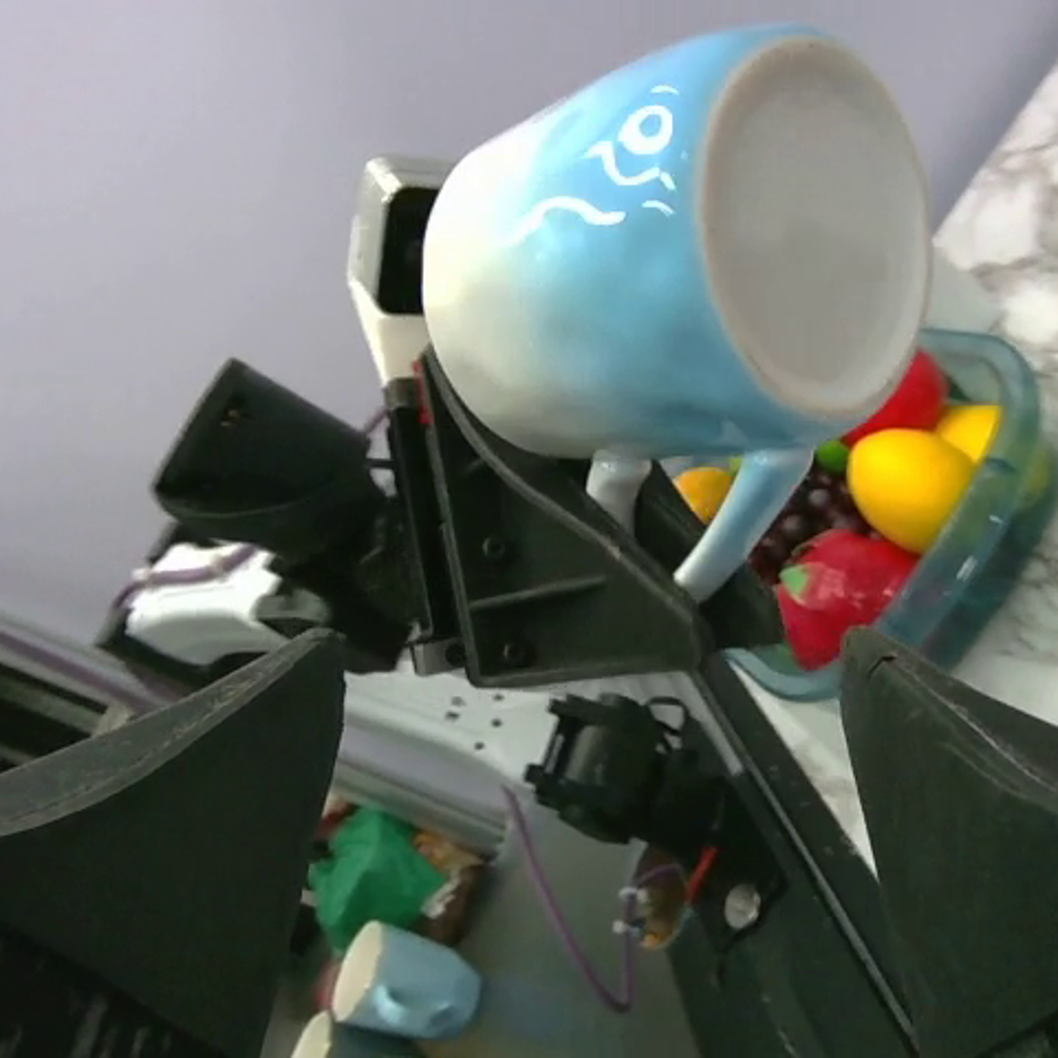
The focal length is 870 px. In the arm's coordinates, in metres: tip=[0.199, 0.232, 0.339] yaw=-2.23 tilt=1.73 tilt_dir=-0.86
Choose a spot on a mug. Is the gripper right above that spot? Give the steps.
Mug: pixel (607, 347)
Where the gripper would land: right of the image
Gap right in the image: about 0.032 m (measured parallel to the ground, though from here the point appears left of the landing spot)
Gap up in the image: about 0.039 m
Image right, in the arm's axes = (cos(yaw), sin(yaw)) = (cos(-2.23), sin(-2.23)) = (-0.612, -0.790)
Image up, in the arm's axes = (-sin(yaw), cos(yaw)) = (0.790, -0.612)
Move = gap right * image right + gap up * image up = 0.032 * (-0.612, -0.790) + 0.039 * (0.790, -0.612) = (0.011, -0.049) m
Goal = tip + move = (0.199, 0.232) + (0.011, -0.049) = (0.210, 0.183) m
Distance to move = sqrt(0.011^2 + (-0.049)^2) = 0.050 m
Lined up (within 0.02 m)? 0.050 >= 0.02, so no
